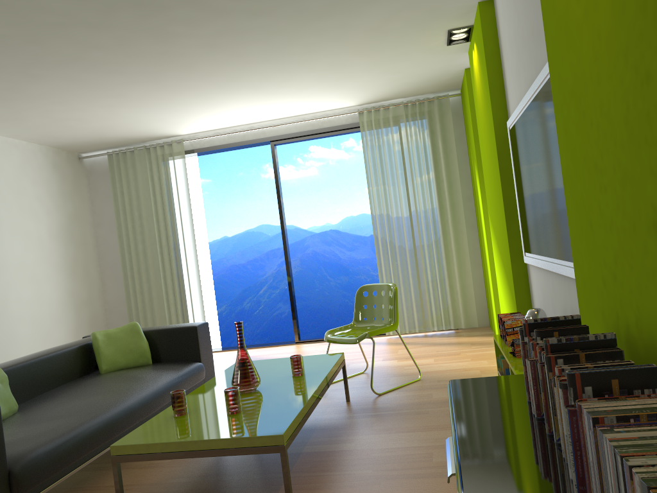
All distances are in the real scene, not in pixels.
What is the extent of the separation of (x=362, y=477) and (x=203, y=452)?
77cm

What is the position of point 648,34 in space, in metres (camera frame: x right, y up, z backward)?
(0.68, 0.45, -1.20)

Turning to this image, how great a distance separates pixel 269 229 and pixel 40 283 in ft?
23.3

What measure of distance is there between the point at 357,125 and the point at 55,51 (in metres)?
3.48

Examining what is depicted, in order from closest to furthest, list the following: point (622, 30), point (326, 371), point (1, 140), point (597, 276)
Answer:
point (622, 30), point (597, 276), point (326, 371), point (1, 140)

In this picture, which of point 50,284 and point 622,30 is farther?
point 50,284

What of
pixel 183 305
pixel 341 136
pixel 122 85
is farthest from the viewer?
pixel 341 136

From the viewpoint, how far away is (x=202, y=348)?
14.9 feet

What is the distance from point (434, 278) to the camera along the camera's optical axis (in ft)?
20.7

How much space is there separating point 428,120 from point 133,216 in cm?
369

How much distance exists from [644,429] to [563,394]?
23 cm

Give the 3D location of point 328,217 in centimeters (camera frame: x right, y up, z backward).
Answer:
(-1, 66, -1290)

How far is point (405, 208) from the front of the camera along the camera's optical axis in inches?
249

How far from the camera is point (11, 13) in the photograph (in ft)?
10.5

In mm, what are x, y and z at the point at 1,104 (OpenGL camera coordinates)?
(-2756, 1193, -4797)

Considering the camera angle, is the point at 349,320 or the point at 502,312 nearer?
the point at 502,312

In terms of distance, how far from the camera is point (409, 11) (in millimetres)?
3890

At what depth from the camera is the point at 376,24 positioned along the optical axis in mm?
4048

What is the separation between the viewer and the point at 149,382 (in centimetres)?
377

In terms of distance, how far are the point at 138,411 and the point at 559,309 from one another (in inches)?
97.4

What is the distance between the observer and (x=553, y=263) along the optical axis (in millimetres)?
2831

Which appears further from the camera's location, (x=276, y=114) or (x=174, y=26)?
(x=276, y=114)

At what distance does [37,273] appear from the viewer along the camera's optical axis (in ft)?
19.9
